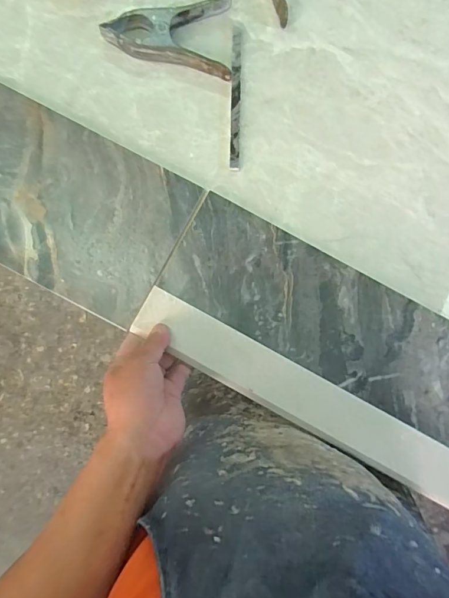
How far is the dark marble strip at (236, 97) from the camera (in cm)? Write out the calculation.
Edges: (237, 24), (234, 170)
True size ≈ 18.5 cm
Size in pixels = √((237 − 234)² + (170 − 24)²) = 146 px
Focal length ≈ 390 px
Distance from the camera = focal length × true size ÷ size in pixels = 390 × 18.5 ÷ 146 = 49.4 cm
